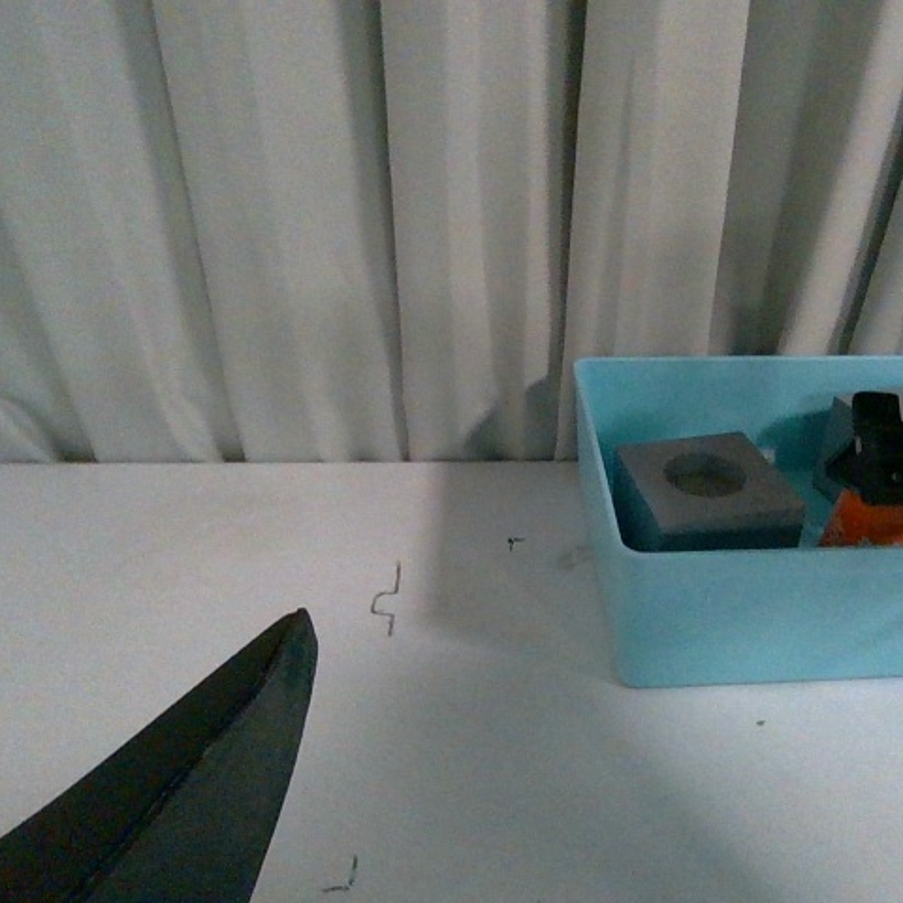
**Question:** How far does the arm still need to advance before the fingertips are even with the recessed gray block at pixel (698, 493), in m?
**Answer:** 0.309

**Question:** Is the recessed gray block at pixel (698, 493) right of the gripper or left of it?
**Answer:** right

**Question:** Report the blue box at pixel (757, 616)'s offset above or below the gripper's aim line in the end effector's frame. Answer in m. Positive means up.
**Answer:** -0.195

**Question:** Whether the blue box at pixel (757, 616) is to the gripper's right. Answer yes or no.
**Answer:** Yes.

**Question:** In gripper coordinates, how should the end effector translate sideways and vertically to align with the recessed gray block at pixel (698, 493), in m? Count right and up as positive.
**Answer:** (0.090, -0.176)

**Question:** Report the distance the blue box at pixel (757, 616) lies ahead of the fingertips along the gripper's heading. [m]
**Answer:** 0.221

